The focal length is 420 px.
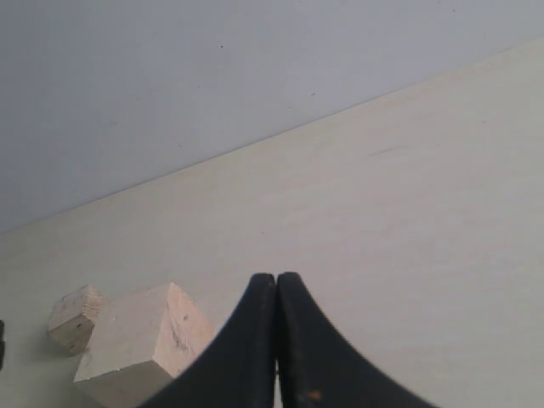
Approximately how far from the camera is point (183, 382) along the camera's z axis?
2.66 inches

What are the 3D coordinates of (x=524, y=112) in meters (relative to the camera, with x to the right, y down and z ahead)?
(0.278, -0.082, 0.463)

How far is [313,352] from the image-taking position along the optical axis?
7.7 cm

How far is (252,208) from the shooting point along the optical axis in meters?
0.557

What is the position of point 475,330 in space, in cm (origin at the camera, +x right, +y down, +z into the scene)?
(15.1, 10.5, 31.2)

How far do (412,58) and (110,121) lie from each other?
0.480m

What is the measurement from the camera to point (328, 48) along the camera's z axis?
1.923 ft

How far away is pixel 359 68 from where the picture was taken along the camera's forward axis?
1.970 feet

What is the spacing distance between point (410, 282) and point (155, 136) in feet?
1.620

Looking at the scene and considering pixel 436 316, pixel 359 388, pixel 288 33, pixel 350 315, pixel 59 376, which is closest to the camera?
pixel 359 388

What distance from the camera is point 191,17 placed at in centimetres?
57.4

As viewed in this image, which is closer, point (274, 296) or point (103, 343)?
point (274, 296)

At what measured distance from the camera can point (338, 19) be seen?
561 mm

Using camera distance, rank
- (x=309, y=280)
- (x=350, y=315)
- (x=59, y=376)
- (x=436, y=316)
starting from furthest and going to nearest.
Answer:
(x=59, y=376)
(x=309, y=280)
(x=350, y=315)
(x=436, y=316)

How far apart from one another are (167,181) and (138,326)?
393 mm

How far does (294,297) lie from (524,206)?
35.1 centimetres

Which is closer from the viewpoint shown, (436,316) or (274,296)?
(274,296)

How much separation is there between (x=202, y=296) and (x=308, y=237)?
0.136 metres

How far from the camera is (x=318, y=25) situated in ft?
1.862

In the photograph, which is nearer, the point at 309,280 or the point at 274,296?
the point at 274,296

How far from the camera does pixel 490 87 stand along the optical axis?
52.5cm

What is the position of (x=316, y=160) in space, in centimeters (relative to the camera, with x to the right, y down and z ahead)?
(6.4, -3.8, 57.6)

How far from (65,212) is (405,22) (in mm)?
689
